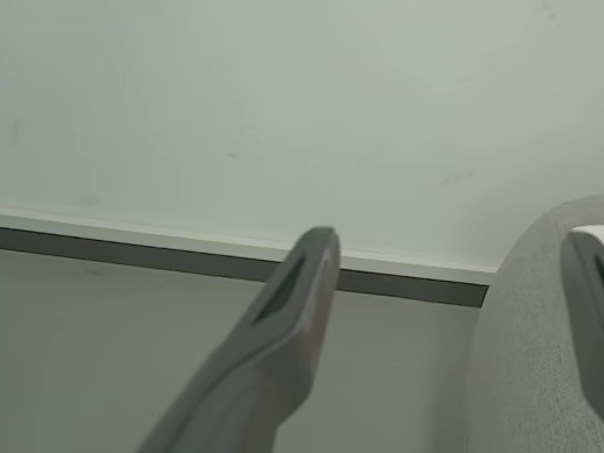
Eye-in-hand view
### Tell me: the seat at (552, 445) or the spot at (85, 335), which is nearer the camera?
seat at (552, 445)

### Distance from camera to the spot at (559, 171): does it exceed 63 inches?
No.

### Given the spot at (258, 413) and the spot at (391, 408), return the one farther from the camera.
spot at (391, 408)

